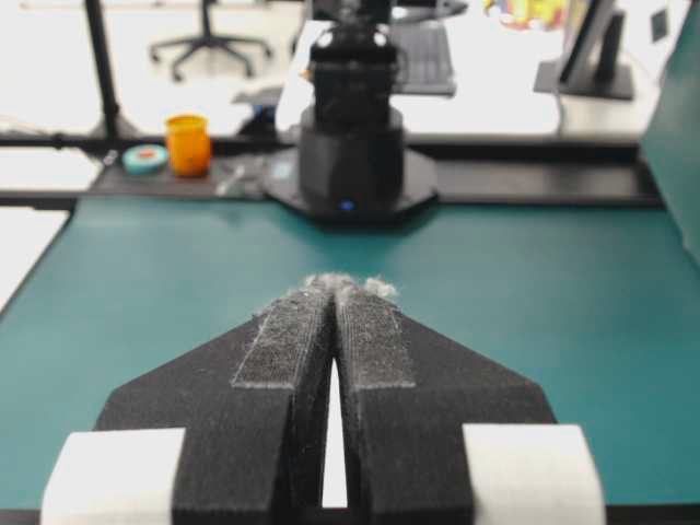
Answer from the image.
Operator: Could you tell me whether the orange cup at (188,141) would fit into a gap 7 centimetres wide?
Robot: yes
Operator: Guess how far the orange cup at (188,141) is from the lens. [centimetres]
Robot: 84.6 centimetres
